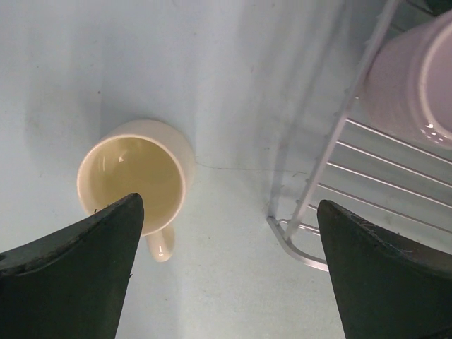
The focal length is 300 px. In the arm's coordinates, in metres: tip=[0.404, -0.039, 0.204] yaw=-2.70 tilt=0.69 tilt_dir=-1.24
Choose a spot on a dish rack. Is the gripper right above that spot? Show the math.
Dish rack: pixel (448, 198)
Where the gripper would land: (215, 152)
Gap right in the image ≈ 0.294 m
Gap up in the image ≈ -0.063 m
Image right, in the arm's axes = (cos(yaw), sin(yaw)) = (cos(-2.70), sin(-2.70)) = (-0.904, -0.427)
Image up, in the arm's axes = (-sin(yaw), cos(yaw)) = (0.427, -0.904)
Move = gap right × image right + gap up × image up = 0.294 × (-0.904, -0.427) + (-0.063) × (0.427, -0.904) = (-0.293, -0.069) m
Target = tip + move = (0.404, -0.039) + (-0.293, -0.069) = (0.111, -0.108) m
Distance to move = √((-0.293)² + (-0.069)²) = 0.301 m
Lined up (within 0.02 m)? 0.301 ≥ 0.02, so no
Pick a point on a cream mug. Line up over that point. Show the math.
Cream mug: pixel (140, 162)
Where the gripper would land: (215, 152)
Gap right in the image ≈ -0.082 m
Gap up in the image ≈ -0.009 m
Image right, in the arm's axes = (cos(yaw), sin(yaw)) = (cos(-2.70), sin(-2.70)) = (-0.904, -0.427)
Image up, in the arm's axes = (-sin(yaw), cos(yaw)) = (0.427, -0.904)
Move = gap right × image right + gap up × image up = -0.082 × (-0.904, -0.427) + (-0.009) × (0.427, -0.904) = (0.070, 0.043) m
Target = tip + move = (0.404, -0.039) + (0.070, 0.043) = (0.474, 0.004) m
Distance to move = √(0.070² + 0.043²) = 0.082 m
Lined up already (within 0.02 m)? 0.082 ≥ 0.02, so no
